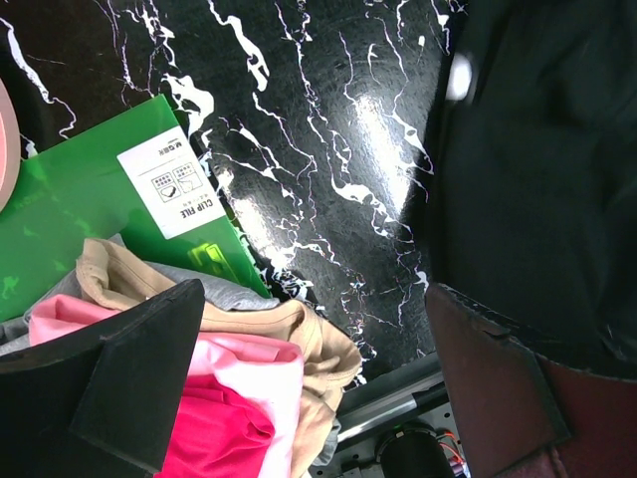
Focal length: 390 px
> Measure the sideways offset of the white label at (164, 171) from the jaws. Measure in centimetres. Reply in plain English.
My estimate is 11.2 cm left.
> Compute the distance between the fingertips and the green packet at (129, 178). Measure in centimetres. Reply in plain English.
It's 20.5 cm.
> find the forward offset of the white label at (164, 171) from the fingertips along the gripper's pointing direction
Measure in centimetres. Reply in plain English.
It's 14.0 cm.
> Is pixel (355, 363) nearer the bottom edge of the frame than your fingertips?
Yes.
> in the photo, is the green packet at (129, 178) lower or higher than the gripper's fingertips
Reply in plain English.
In the photo, the green packet at (129, 178) appears higher than the gripper's fingertips.
